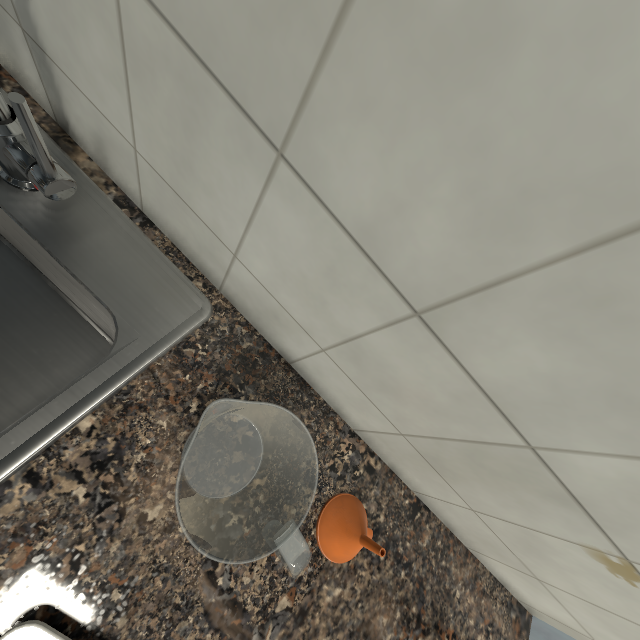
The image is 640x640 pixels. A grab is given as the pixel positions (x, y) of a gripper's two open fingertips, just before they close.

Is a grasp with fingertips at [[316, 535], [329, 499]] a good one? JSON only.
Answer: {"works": false, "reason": "slips"}

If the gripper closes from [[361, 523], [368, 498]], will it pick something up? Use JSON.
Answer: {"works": false, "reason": "finger_hits_object"}

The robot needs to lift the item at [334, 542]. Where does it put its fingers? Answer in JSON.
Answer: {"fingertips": [[358, 555], [368, 526]]}

